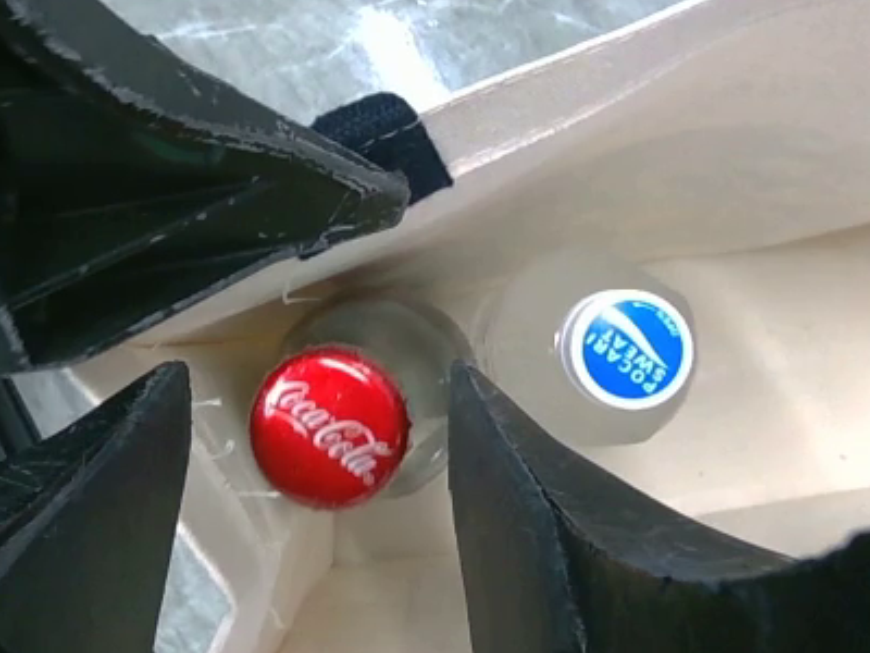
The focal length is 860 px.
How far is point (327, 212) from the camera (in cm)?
16.4
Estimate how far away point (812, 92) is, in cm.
22.8
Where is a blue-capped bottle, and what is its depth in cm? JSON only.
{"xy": [586, 345], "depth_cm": 21.0}
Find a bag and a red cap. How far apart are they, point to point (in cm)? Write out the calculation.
Bag: at (799, 140), depth ≈ 26.3 cm
Red cap: at (331, 423), depth ≈ 14.0 cm
Gap in the image plane ≈ 15.8 cm
Depth gap = 26.3 - 14.0 = 12.3 cm
Distance = √(gap in the image plane² + depth gap²) = √(15.8² + 12.3²) = 20.0 cm
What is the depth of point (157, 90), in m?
0.12
